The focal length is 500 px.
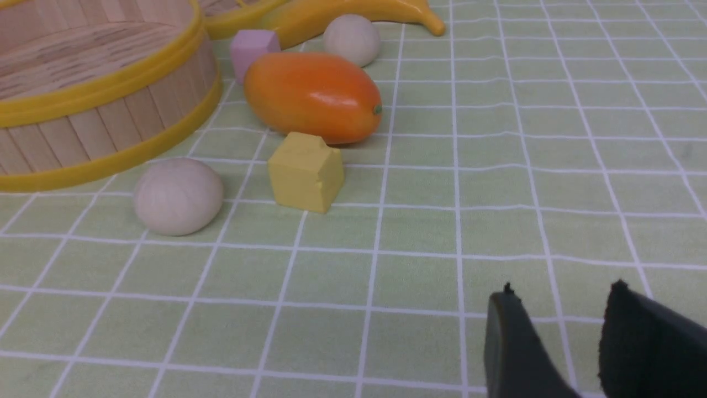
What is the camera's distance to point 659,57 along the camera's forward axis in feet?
1.426

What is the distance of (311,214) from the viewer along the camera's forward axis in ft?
1.051

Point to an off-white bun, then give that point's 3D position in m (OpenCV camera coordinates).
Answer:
(177, 195), at (-0.109, -0.007, 0.295)

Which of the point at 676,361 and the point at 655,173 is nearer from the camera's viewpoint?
the point at 676,361

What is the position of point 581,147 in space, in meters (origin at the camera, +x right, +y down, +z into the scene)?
(0.152, -0.042, 0.352)

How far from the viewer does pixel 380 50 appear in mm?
479

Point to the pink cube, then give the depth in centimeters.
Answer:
[253,47], 41.9 centimeters

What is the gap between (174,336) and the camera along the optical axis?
0.856 ft

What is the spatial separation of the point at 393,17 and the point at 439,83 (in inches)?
5.15

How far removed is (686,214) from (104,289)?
34.2 centimetres

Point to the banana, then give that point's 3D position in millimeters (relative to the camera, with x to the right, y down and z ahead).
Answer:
[318,19], at (-45, -186, 494)

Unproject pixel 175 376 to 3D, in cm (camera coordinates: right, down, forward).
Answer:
(-9.1, 8.2, 24.4)

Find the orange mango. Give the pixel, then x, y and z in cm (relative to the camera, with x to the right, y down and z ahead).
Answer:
(313, 97), at (-3.4, -7.5, 33.8)

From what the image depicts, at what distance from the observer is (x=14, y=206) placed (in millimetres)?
344

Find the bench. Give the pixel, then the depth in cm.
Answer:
(497, 166), 34.3 cm

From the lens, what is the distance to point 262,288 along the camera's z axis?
0.279 m

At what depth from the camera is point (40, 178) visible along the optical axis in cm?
34.8

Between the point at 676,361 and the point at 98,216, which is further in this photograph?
the point at 98,216

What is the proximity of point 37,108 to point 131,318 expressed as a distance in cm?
15.2

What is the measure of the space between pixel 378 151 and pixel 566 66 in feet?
0.641

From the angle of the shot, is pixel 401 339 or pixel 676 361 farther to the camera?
pixel 401 339

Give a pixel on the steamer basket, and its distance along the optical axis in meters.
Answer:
(100, 94), 0.327 meters

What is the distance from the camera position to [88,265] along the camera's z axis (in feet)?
0.985
